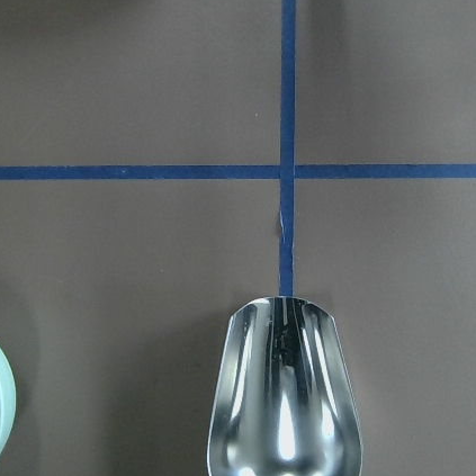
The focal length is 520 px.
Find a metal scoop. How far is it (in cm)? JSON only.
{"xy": [284, 436], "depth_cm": 34.1}
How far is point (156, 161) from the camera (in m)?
0.379
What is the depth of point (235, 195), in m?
0.375
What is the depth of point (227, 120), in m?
0.377
